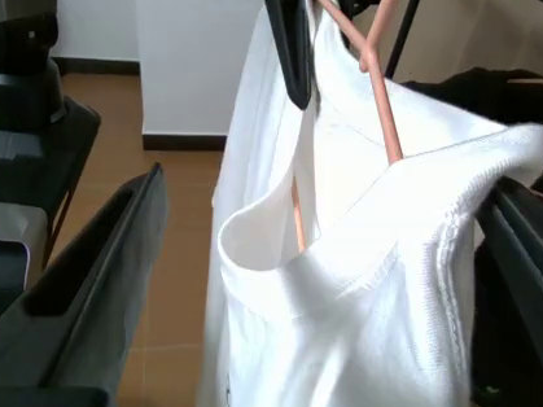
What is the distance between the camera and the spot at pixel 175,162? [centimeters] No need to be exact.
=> around 195 cm
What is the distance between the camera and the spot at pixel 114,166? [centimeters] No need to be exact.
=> around 188 cm
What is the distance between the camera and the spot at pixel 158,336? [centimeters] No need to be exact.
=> around 129 cm
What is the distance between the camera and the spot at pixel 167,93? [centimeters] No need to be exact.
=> around 190 cm
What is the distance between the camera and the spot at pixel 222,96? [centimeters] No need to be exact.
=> around 194 cm
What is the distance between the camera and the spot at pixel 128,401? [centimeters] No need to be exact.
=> around 113 cm
